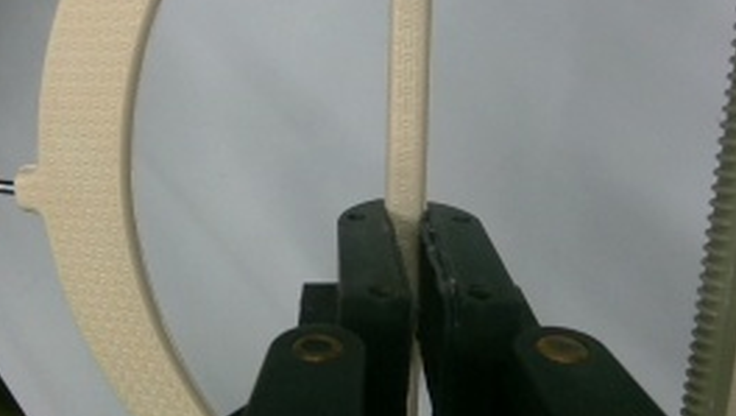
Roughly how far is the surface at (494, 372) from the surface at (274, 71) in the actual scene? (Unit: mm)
164

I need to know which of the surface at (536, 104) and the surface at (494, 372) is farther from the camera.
surface at (536, 104)

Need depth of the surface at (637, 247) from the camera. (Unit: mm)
177

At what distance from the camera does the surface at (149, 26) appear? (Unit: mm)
83

